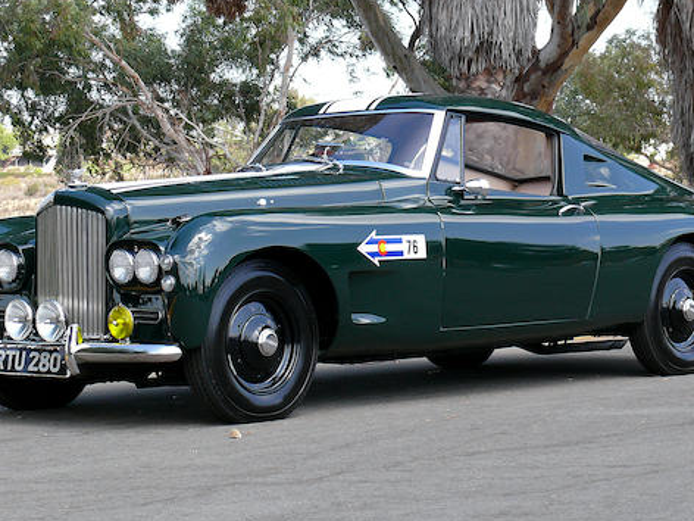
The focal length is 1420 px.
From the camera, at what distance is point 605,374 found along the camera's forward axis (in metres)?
9.45

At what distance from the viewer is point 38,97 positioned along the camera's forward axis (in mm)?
31200

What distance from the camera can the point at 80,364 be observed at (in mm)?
6929

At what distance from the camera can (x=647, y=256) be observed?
8.77 m

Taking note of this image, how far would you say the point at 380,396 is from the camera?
333 inches

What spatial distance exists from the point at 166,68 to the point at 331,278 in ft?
83.5

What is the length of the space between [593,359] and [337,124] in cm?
330

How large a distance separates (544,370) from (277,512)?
17.4 ft

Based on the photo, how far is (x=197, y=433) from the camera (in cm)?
683

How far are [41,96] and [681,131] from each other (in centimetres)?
1801

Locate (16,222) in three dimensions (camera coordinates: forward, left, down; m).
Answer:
(7.68, 1.79, -0.20)

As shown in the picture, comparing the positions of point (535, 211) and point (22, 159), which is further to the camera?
point (22, 159)

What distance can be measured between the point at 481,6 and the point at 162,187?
8.92 metres

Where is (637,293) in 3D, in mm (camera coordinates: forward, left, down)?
(8741, -1792, 204)

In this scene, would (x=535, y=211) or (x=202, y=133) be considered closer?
(x=535, y=211)

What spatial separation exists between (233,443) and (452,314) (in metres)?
1.76

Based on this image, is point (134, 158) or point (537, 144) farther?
point (134, 158)

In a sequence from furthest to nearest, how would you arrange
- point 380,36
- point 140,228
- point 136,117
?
point 136,117 > point 380,36 > point 140,228

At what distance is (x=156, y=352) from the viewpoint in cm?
662

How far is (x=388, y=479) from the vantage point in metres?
5.53

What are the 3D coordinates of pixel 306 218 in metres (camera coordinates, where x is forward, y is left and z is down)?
(7.22, 0.21, -0.21)

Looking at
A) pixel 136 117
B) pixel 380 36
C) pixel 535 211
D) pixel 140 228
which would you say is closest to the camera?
pixel 140 228

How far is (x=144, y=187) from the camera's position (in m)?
7.11
